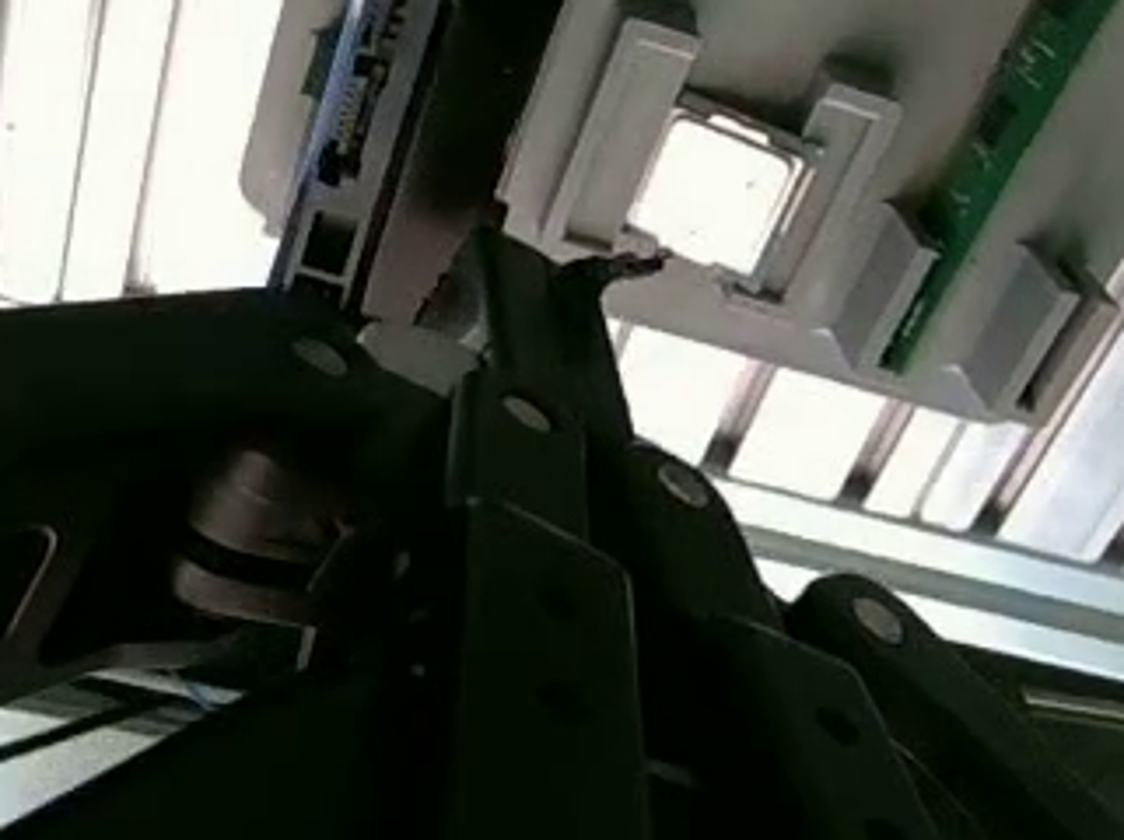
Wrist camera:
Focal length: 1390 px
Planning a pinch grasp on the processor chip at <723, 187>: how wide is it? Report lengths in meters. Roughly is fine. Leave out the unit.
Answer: 0.03
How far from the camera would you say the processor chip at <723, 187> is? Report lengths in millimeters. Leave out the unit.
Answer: 309
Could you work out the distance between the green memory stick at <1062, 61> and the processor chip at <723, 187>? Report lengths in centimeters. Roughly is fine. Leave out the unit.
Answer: 7
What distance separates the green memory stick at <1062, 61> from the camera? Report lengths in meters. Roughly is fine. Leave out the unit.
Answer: 0.28
